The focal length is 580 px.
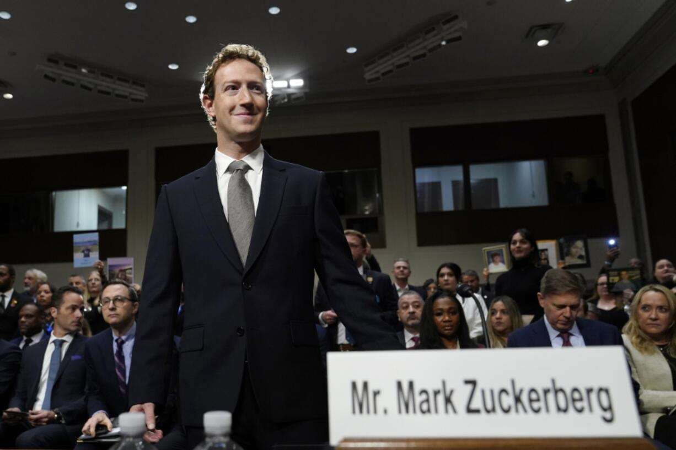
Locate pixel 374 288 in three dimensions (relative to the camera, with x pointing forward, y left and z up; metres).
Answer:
(4.41, -0.27, -0.48)

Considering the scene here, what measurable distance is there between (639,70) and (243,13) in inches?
227

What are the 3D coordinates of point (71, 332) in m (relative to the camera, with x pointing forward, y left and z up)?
(3.99, 1.83, -0.74)

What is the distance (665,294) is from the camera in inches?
126

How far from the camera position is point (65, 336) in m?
3.97

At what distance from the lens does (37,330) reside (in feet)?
16.4

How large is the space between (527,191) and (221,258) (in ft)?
28.7

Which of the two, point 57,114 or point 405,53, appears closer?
point 405,53

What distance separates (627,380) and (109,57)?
8538 millimetres

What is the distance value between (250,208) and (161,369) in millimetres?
406

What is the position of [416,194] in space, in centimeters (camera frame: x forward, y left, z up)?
(952, -129, 50)

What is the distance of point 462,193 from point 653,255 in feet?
9.58

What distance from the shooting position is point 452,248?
30.3 ft

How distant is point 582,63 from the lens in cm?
883

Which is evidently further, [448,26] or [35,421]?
[448,26]

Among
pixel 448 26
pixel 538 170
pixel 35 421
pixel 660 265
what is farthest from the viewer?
pixel 538 170

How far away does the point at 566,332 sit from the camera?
2994mm

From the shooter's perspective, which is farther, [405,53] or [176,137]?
[176,137]

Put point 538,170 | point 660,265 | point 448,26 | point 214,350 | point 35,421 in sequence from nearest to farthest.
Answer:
1. point 214,350
2. point 35,421
3. point 660,265
4. point 448,26
5. point 538,170

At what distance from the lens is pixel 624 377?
660 mm

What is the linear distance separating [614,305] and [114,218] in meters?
7.98

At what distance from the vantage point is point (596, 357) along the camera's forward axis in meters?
0.68

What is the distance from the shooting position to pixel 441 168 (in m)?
9.57
